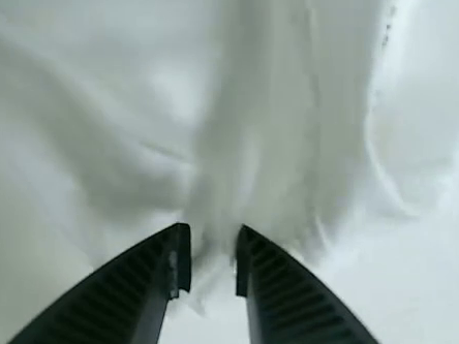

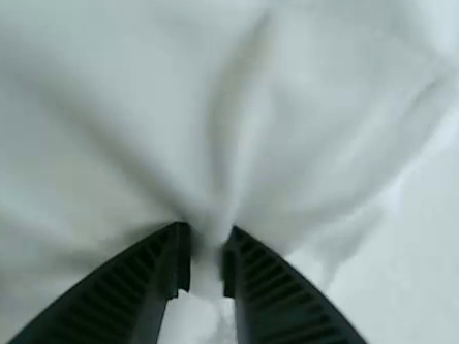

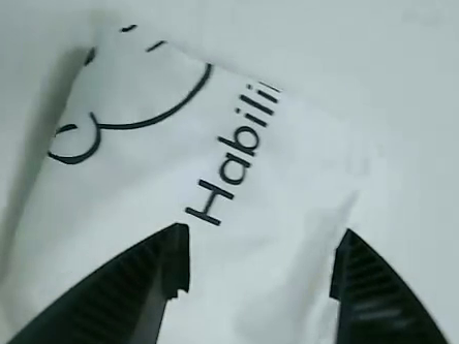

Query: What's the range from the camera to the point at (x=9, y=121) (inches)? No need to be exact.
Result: roughly 8 inches
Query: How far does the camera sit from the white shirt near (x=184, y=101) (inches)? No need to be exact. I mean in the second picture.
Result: roughly 5 inches
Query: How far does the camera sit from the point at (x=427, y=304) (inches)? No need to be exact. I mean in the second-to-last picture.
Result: roughly 6 inches
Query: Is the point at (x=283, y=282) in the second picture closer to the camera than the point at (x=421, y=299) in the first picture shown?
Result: yes
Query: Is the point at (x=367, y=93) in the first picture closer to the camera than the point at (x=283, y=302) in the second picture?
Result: no
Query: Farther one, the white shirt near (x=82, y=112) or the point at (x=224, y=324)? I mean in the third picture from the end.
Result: the point at (x=224, y=324)
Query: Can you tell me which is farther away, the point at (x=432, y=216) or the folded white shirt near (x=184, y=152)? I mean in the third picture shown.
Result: the point at (x=432, y=216)
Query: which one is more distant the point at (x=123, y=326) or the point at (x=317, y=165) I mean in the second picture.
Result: the point at (x=317, y=165)
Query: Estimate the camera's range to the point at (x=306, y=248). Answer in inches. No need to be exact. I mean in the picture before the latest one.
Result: roughly 5 inches
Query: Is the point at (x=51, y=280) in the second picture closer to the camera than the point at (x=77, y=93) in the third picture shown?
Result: yes
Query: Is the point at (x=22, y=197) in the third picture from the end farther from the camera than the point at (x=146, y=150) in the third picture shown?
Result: no
